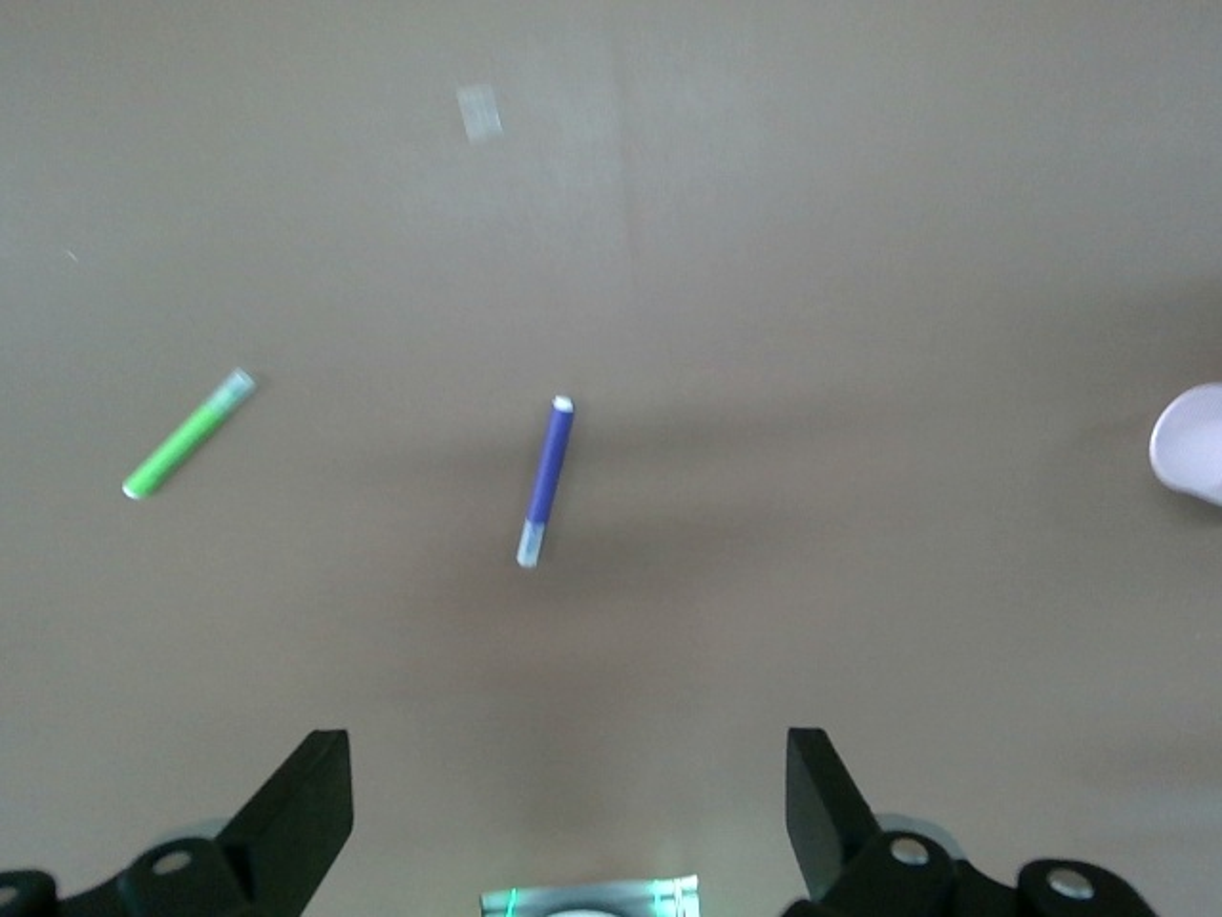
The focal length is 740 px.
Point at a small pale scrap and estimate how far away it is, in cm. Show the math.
Position in the image: (478, 100)
Opposite edges: (474, 86), (486, 140)
Size in the image = √((486 - 474)² + (140 - 86)²) = 55 px
Real size ≈ 3.5 cm
Distance = focal length · real size / size in the image = 740 · 3.5 / 55 = 47.1 cm
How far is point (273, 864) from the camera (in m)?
0.118
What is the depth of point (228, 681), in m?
0.601
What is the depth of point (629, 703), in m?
0.607
